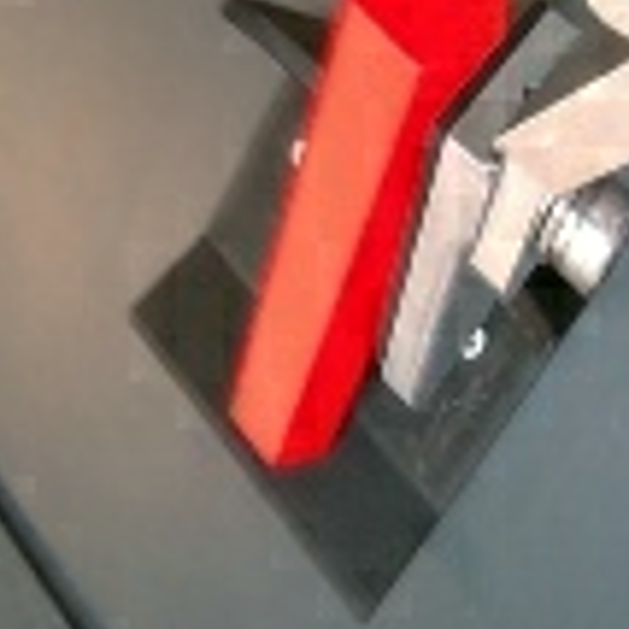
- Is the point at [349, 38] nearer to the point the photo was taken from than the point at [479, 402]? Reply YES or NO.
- YES.
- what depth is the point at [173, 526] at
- Approximately 38.6 cm.
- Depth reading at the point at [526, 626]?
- Approximately 33.6 cm.
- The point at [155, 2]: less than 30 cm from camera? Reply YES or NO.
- NO.
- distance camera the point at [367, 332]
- Approximately 28.4 cm.
